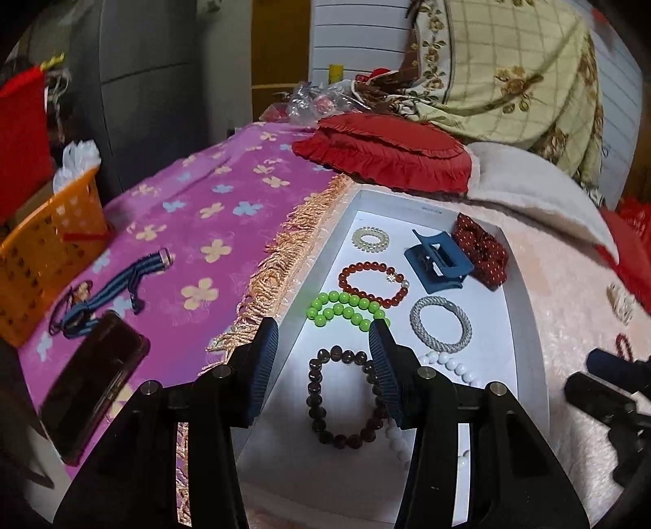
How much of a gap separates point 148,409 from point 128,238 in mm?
335

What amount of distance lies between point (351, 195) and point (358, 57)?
100.7 centimetres

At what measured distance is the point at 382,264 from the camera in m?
0.247

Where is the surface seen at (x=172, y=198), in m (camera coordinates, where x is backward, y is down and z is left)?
(-0.371, -0.118, 0.260)

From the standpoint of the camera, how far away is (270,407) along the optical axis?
0.149m

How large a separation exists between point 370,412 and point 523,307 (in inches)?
7.22

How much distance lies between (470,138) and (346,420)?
2.823 ft

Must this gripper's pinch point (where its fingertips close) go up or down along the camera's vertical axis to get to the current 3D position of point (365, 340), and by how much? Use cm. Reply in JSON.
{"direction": "down", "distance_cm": 2.4}

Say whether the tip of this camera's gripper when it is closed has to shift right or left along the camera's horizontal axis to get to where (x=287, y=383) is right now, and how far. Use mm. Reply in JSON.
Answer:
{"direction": "left", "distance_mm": 24}

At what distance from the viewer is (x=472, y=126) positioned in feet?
2.177

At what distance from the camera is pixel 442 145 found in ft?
1.293

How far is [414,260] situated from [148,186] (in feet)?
1.682

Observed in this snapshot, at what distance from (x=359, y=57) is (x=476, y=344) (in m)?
1.201

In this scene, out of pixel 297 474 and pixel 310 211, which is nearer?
pixel 297 474

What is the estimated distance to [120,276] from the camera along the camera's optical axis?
0.216m

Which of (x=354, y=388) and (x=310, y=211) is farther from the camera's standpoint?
(x=310, y=211)

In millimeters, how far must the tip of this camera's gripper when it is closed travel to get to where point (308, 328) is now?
71

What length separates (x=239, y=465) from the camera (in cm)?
11.6

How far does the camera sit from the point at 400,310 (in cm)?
21.2

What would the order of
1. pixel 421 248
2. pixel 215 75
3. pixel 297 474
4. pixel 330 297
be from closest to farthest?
pixel 297 474 → pixel 330 297 → pixel 421 248 → pixel 215 75

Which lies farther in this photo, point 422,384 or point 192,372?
point 192,372

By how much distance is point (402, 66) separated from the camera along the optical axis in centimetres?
66.9

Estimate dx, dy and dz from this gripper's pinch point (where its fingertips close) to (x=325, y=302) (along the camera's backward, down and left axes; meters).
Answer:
(-0.084, -0.003, -0.003)

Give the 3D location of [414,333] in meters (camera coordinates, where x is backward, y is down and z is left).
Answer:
(-0.194, 0.056, -0.077)

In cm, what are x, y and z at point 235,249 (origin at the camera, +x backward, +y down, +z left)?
(-27.8, -1.9, 9.9)

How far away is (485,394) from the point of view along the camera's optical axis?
6.3 cm

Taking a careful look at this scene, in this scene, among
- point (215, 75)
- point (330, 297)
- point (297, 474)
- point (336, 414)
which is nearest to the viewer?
point (297, 474)
